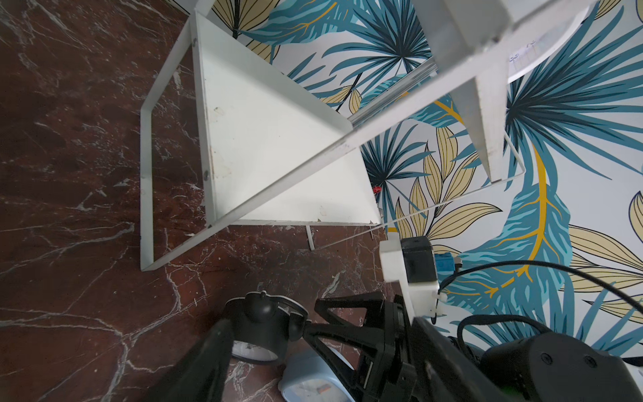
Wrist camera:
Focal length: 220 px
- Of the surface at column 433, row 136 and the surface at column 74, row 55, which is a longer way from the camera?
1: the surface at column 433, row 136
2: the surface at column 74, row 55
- 1
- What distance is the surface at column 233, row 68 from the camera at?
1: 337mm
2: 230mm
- 2
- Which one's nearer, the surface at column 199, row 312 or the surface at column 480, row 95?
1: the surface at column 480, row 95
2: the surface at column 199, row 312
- 1
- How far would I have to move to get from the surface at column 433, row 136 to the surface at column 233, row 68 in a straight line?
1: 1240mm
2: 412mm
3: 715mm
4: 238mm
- 3
